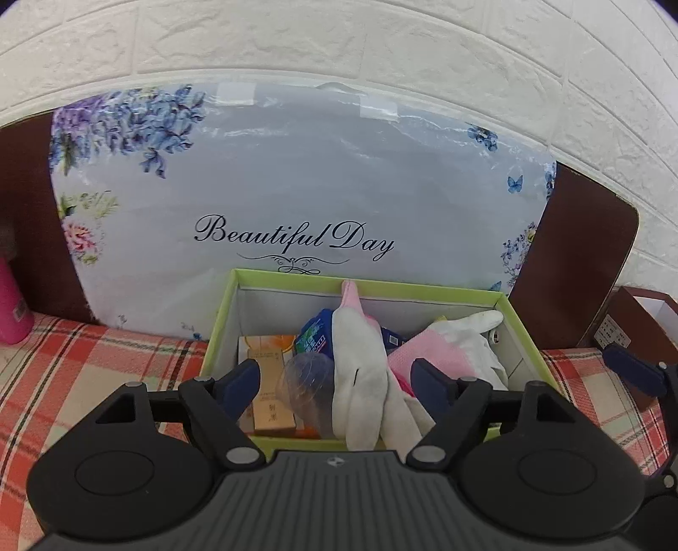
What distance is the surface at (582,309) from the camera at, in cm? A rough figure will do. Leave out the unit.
34
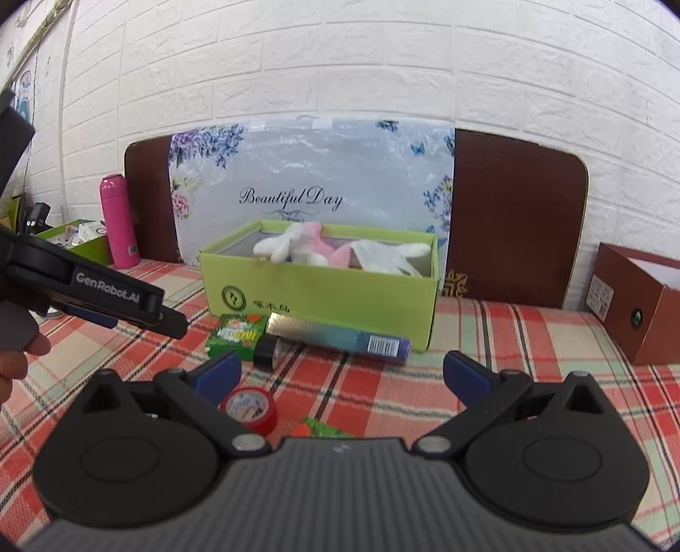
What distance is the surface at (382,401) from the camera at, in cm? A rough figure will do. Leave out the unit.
27
